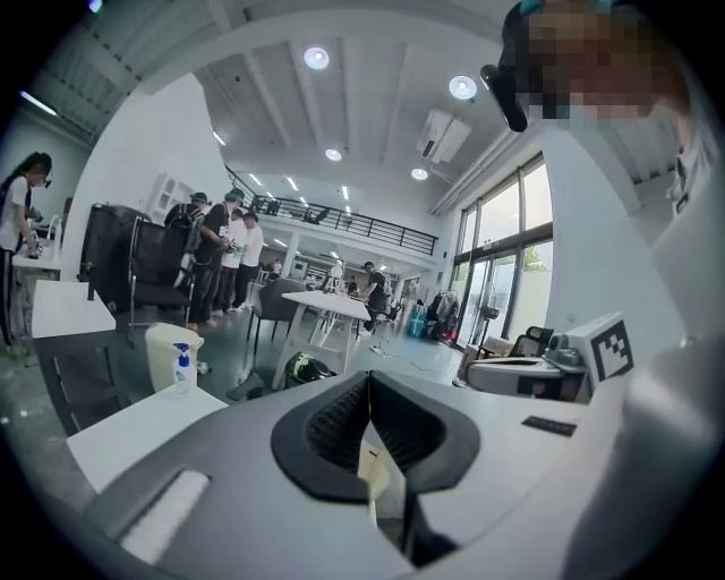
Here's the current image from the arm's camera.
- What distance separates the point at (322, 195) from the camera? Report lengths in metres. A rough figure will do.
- 5.9 meters
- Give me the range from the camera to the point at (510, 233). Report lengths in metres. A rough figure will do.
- 2.8 meters
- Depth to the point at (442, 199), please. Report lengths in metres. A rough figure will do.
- 5.0 meters
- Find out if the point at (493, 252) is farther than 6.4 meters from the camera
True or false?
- false
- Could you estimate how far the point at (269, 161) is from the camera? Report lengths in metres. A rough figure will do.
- 5.2 meters
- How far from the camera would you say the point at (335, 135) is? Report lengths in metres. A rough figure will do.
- 4.5 meters
